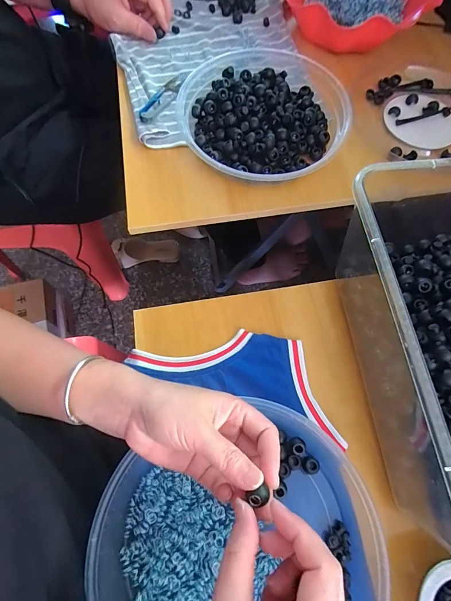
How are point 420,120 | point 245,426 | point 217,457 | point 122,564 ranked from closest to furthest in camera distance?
point 217,457, point 245,426, point 122,564, point 420,120

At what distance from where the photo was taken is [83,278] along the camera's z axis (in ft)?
3.199

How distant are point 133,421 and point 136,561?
13.9 cm

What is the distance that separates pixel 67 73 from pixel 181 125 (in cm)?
28.3

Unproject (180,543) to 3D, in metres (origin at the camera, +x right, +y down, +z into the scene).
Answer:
(-0.039, 0.210, 0.282)

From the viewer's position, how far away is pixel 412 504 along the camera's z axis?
28.2 cm

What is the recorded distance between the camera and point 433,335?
0.300 metres

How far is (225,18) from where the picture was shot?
1.819 ft

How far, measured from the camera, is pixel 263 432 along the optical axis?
0.804 ft

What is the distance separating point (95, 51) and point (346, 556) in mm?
788

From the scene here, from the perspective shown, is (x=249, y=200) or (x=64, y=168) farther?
(x=64, y=168)

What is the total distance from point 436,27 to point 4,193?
0.808 m

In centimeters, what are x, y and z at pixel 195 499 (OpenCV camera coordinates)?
(-2.7, 18.0, 29.6)

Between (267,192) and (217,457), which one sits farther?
(267,192)

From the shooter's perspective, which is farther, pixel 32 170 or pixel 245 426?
pixel 32 170

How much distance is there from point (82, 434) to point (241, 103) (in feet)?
1.374

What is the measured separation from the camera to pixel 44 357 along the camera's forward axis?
0.266m

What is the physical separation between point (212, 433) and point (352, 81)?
1.771 ft

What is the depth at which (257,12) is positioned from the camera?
0.575m

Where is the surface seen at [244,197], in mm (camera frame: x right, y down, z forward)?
(22, -124, 393)

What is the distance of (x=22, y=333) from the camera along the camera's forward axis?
11.02 inches

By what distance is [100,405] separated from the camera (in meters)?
0.251

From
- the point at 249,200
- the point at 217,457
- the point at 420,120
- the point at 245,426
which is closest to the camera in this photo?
the point at 217,457
